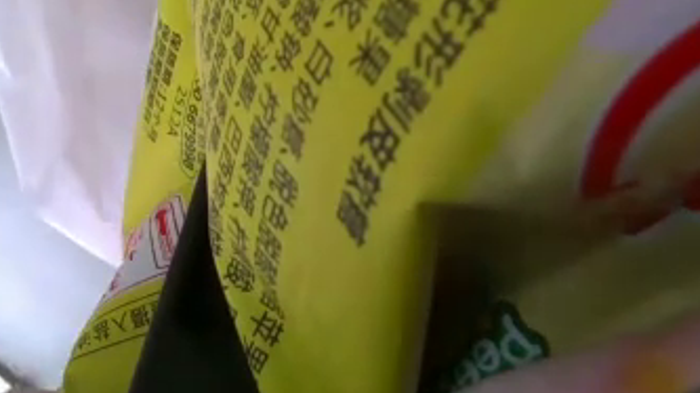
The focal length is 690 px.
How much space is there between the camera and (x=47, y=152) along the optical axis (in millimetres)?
213

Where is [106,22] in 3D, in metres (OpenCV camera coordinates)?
(-0.083, -0.059, 0.222)

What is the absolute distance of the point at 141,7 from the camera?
9.26 inches

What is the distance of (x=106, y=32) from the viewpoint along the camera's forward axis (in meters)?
0.223

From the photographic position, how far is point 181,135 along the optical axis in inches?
4.34

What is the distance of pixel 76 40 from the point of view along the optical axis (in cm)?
21.3

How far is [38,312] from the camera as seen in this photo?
1.640 m

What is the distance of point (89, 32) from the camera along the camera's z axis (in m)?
0.217

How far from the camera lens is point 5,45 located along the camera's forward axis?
0.194 metres

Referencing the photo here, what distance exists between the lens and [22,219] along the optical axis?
5.088 feet
